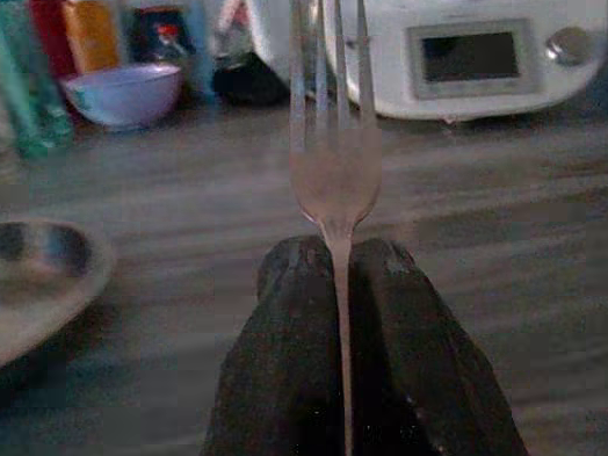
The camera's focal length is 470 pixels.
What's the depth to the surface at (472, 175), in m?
Around 0.364 metres.
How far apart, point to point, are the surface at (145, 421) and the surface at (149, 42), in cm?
Around 59.3 centimetres.
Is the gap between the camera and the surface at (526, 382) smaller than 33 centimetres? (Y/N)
Y.
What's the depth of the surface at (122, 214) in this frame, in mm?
Around 336 millimetres.
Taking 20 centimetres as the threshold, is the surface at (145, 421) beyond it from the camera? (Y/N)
N.
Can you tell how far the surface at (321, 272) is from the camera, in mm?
Around 80 millimetres.
